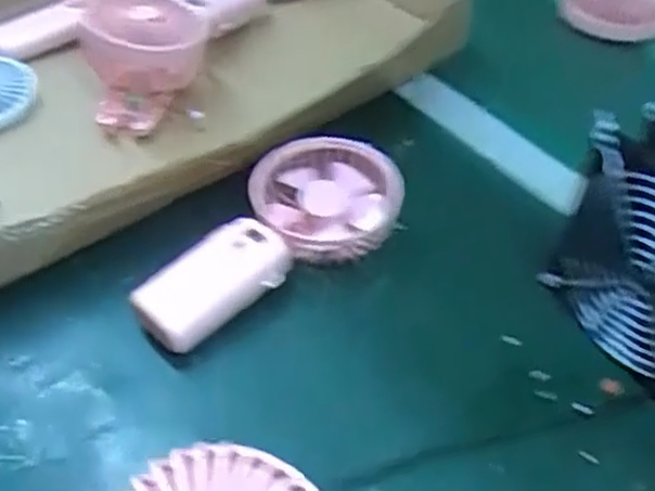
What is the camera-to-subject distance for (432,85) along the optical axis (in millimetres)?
615

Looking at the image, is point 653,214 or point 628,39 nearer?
point 653,214

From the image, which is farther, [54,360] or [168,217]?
[168,217]

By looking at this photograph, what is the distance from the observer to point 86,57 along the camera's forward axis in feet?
1.862

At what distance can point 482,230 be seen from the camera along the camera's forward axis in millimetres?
568

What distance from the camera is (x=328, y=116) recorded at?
0.553 meters

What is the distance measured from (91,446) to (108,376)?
4.5 centimetres

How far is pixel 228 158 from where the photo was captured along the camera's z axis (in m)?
0.491

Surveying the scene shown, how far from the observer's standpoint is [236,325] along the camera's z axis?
45.4cm

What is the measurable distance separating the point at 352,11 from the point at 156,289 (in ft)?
1.174

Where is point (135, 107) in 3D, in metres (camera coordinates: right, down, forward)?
(-0.140, -0.099, 0.562)

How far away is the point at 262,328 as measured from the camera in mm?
459

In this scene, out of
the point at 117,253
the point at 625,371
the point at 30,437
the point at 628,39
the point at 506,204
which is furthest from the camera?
the point at 628,39

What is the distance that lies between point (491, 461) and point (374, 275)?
13.5cm

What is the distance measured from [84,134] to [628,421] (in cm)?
40.2

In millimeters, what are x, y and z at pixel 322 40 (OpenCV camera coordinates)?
(-6, -173, 684)

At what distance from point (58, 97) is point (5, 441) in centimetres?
27.4

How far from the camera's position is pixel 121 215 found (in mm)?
474

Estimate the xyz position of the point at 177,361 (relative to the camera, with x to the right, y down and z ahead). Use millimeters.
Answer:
(-86, 67, 435)

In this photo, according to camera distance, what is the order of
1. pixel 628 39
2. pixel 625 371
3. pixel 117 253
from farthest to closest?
pixel 628 39 → pixel 117 253 → pixel 625 371

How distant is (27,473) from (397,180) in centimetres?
27.9

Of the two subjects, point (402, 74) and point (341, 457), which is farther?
point (402, 74)

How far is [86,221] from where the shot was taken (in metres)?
0.451
